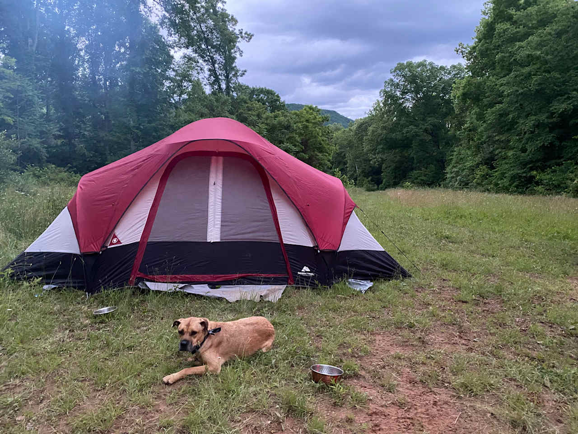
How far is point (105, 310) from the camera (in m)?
3.666
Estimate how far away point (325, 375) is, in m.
2.625
